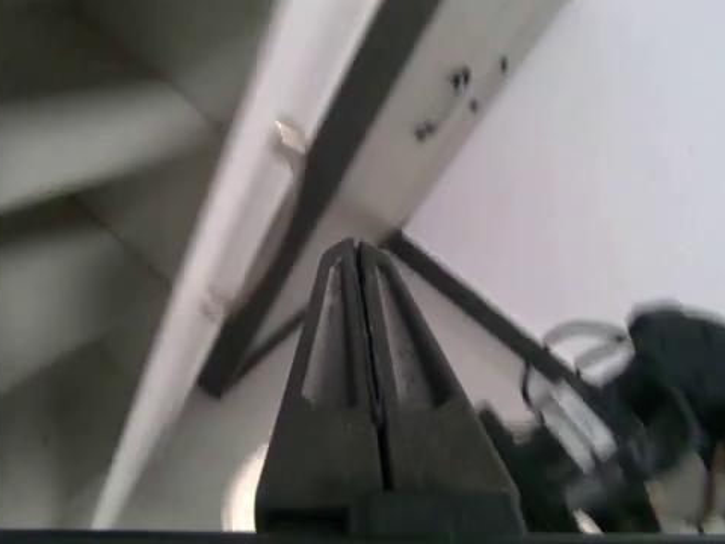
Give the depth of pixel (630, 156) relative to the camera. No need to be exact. 1034 millimetres
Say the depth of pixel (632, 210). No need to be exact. 1076 millimetres
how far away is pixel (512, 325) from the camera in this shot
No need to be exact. 1296 millimetres
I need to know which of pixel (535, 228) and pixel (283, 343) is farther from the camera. Pixel (535, 228)
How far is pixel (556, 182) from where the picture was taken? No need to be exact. 1110 millimetres
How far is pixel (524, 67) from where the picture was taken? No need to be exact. 1040 millimetres
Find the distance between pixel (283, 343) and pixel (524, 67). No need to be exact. 753 millimetres
